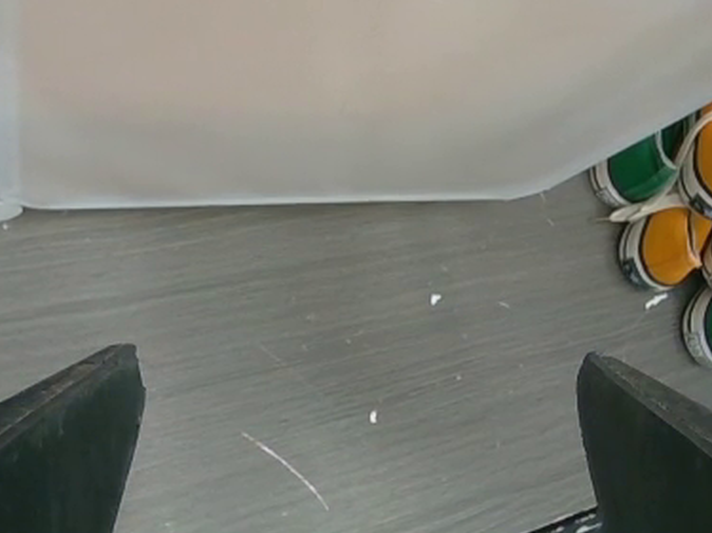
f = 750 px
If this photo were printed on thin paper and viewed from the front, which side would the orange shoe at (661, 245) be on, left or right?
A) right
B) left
A) right
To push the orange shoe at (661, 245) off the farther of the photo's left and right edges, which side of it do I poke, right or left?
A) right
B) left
A) right
